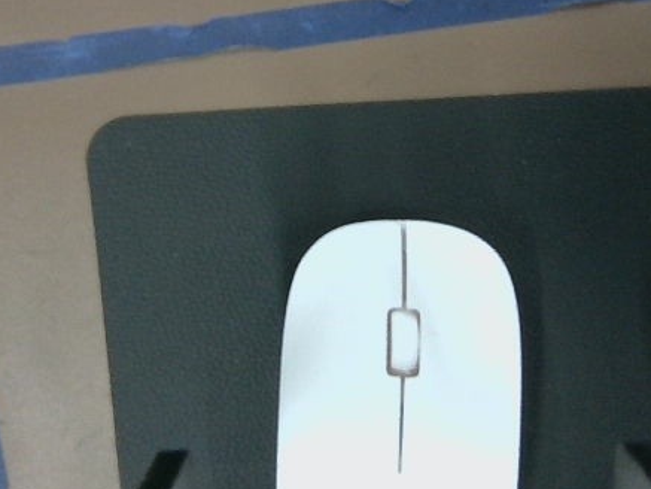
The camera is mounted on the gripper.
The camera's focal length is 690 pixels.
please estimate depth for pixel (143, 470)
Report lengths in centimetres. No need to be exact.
19 cm.
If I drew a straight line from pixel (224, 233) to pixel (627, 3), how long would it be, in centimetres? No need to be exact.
12 cm.
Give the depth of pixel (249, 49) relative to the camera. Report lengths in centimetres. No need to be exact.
18 cm.
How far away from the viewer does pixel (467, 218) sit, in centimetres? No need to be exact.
18 cm.
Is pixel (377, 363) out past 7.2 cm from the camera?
Yep.
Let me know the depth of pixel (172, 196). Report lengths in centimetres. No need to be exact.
18 cm.
